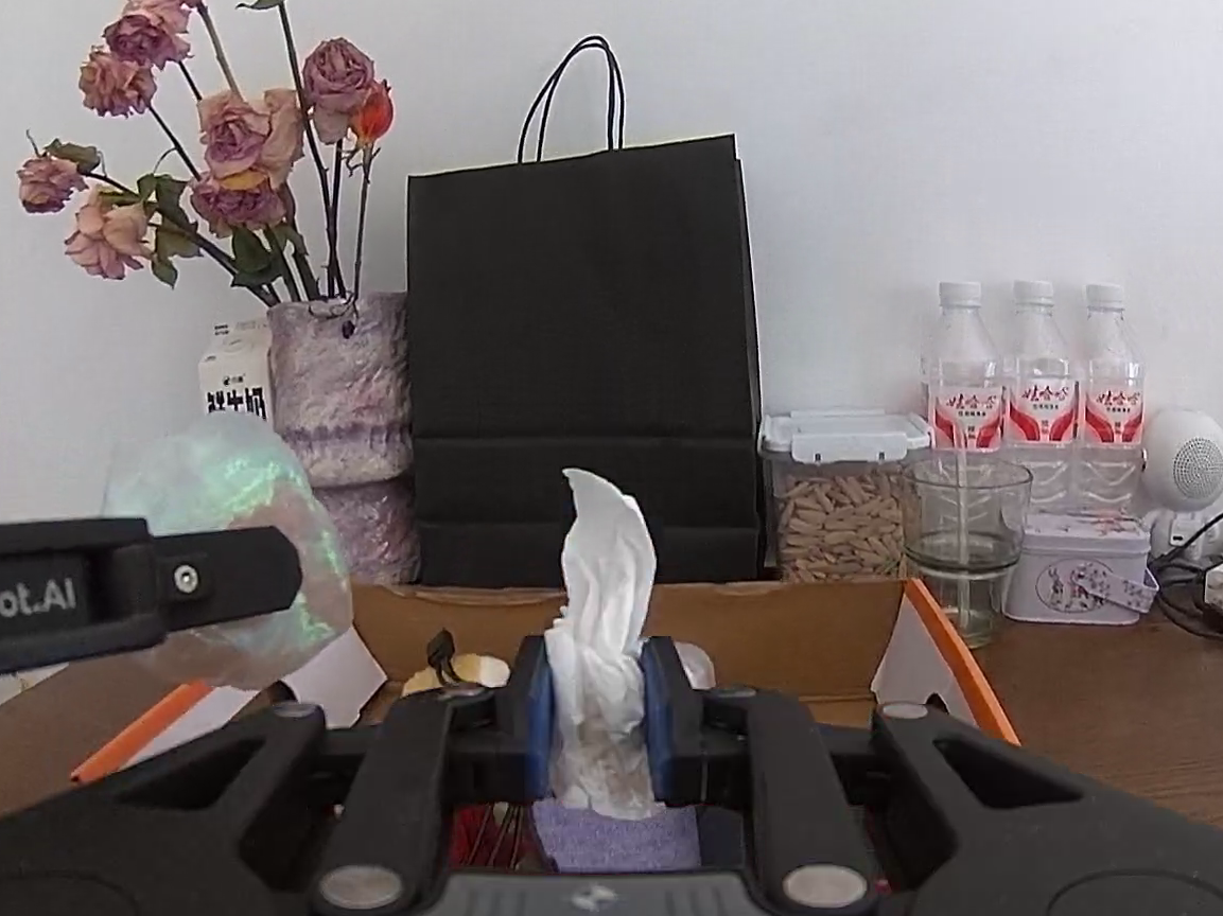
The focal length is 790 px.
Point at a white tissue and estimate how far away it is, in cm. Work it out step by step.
Location: (609, 547)
Edges: (545, 645), (639, 643)
Apparent size = √((639 - 545)² + (645 - 643)²) = 94 px
Actual size ≈ 1.7 cm
Depth = focal length × actual size / apparent size = 790 × 1.7 / 94 = 14.3 cm
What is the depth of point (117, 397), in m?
0.807
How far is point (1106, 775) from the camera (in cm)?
29.6
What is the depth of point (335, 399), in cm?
58.7
